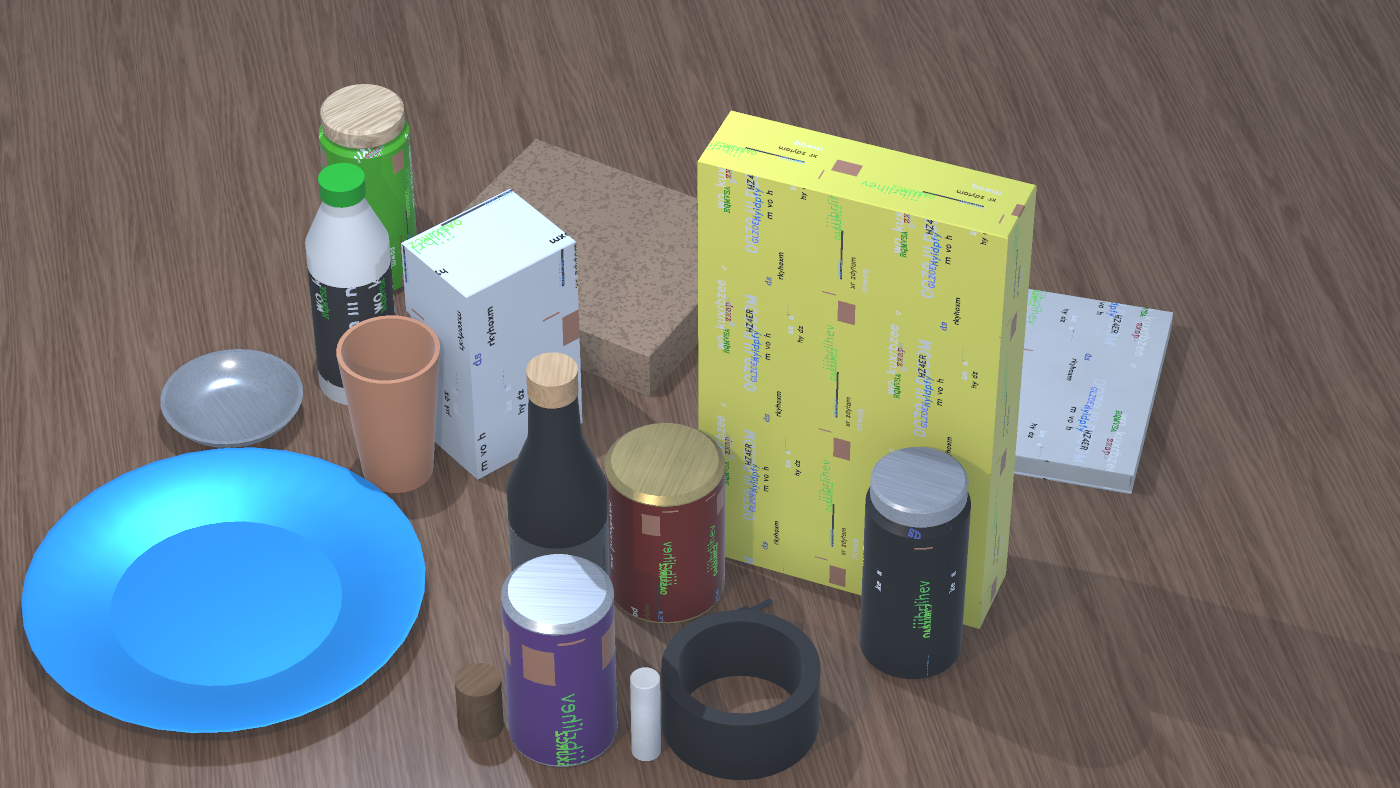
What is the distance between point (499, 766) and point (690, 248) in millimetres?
460

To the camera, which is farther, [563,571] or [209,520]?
[209,520]

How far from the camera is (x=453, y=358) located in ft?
7.341

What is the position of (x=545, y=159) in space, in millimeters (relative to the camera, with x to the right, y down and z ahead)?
(-110, -167, 2482)

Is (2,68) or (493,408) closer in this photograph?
(493,408)

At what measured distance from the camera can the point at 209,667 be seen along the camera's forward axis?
7.084 ft

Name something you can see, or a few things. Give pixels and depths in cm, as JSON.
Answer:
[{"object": "box", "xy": [492, 320], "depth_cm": 221.3}, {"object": "can", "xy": [666, 522], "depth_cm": 212.8}]

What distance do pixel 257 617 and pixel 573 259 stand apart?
0.993ft

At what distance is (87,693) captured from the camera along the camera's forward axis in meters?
2.124

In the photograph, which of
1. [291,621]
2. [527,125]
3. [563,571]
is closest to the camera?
[563,571]

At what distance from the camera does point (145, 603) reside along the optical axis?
2.201 metres

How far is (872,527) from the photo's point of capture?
82.05 inches

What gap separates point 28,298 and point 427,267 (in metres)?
0.367

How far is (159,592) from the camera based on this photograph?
2.208 m

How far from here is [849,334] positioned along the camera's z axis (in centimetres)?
207.0

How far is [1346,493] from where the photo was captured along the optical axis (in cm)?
227.9

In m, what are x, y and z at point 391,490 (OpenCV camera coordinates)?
(-0.201, 0.063, 2.279)

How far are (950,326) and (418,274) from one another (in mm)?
378
